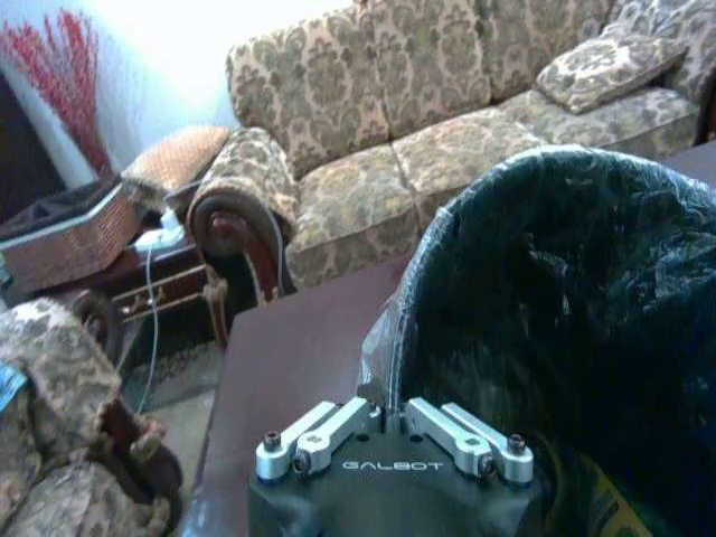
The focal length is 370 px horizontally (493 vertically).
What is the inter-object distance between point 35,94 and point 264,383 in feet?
7.048

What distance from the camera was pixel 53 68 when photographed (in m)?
1.793

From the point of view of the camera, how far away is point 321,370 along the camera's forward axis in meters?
0.826

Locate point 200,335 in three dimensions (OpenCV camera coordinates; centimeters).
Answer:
(-77.4, 23.0, 172.2)

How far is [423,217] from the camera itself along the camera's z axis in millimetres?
1422

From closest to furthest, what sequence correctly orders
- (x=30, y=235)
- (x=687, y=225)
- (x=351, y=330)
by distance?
(x=687, y=225) < (x=351, y=330) < (x=30, y=235)

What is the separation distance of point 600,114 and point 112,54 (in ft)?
7.804

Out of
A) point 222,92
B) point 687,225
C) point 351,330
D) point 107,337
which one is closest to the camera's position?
point 687,225

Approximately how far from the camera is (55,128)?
6.746 ft

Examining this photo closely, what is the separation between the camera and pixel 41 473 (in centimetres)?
89.9

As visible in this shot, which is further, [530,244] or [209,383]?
[209,383]

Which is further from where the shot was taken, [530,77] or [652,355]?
[530,77]

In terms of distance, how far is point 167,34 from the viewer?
193.0 centimetres

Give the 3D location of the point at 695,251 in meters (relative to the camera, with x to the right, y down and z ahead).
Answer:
(0.221, -0.009, 0.240)

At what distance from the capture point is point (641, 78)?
1.432 m

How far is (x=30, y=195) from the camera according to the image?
6.442ft

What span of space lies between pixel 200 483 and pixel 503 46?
1.867 meters

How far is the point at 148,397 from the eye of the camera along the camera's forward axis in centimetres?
173.9

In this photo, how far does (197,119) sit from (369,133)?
103.2 cm

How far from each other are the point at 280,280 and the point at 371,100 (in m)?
0.840

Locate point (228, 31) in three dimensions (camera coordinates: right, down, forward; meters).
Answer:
(-0.728, -0.967, 1.953)

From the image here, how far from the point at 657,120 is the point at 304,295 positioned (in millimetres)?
1395

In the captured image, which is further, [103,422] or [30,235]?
[30,235]
